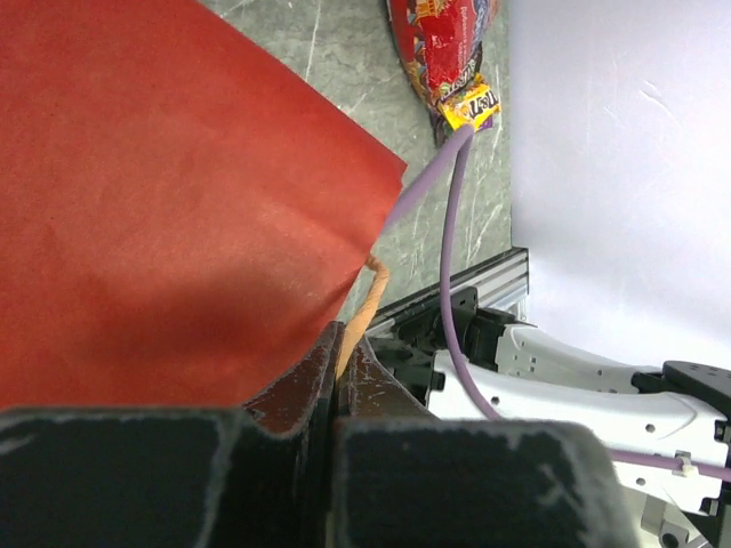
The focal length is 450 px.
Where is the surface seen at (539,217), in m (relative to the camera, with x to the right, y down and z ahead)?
(0.323, -0.110, 0.820)

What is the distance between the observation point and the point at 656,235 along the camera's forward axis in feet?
2.28

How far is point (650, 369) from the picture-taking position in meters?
0.38

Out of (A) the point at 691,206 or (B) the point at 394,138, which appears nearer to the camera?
(B) the point at 394,138

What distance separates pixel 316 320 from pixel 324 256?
2.3cm

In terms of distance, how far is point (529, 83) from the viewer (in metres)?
0.76

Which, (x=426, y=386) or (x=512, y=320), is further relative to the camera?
(x=512, y=320)

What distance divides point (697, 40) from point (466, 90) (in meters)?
0.32

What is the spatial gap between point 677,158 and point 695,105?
0.235 feet

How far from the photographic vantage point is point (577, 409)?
0.929 ft

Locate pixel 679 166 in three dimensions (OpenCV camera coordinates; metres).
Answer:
(0.461, -0.162, 0.646)

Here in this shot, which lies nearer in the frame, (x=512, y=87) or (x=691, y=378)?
(x=691, y=378)

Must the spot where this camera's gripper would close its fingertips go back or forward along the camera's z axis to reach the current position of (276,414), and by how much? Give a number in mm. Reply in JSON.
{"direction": "back", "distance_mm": 73}

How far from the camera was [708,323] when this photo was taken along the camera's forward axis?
678 mm

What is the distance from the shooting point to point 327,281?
0.528ft

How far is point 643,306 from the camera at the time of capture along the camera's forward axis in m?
0.74

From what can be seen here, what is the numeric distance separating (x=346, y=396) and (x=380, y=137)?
0.50 metres

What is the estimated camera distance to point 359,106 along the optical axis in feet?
1.69

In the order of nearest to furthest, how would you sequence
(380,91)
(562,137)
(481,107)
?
(380,91) < (481,107) < (562,137)

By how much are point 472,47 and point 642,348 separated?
576mm

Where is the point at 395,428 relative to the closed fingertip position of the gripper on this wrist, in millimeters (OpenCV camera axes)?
(1, -7, -115)

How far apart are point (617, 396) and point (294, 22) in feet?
1.42

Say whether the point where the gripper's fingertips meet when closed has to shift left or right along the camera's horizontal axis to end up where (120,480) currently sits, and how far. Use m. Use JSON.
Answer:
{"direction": "left", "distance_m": 0.019}

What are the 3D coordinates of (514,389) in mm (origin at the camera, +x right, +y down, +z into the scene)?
(100, 75, 297)

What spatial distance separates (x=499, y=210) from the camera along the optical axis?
2.533 ft

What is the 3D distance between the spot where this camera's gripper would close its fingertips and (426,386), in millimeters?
163

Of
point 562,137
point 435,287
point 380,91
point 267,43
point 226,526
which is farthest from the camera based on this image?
point 562,137
